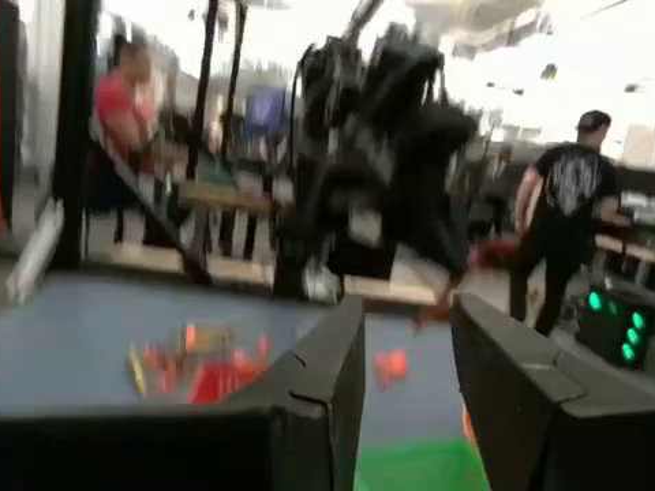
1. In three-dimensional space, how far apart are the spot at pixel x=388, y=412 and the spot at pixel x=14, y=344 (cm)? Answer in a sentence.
Taking depth into account, the spot at pixel x=388, y=412 and the spot at pixel x=14, y=344 are 40.6 centimeters apart.
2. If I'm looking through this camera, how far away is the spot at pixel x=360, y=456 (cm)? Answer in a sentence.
The estimated depth of the spot at pixel x=360, y=456 from the camera is 31.8 centimeters.
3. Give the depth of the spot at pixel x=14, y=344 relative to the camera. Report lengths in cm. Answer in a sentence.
From the look of it, the spot at pixel x=14, y=344 is 49.1 centimeters from the camera.
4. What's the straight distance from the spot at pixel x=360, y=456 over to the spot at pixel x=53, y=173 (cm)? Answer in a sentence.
The 3D distance between the spot at pixel x=360, y=456 and the spot at pixel x=53, y=173 comes to 64.9 centimeters.
